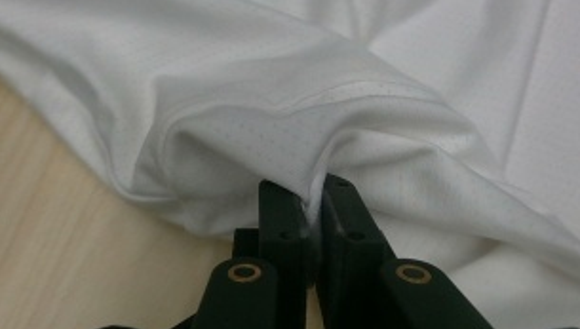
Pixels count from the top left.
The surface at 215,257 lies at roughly 11.2 cm from the camera.
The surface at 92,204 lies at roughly 13.3 cm from the camera.
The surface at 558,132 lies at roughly 14.2 cm from the camera.
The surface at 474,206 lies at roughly 10.8 cm from the camera.
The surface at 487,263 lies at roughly 11.2 cm from the camera.
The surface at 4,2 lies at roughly 14.0 cm from the camera.
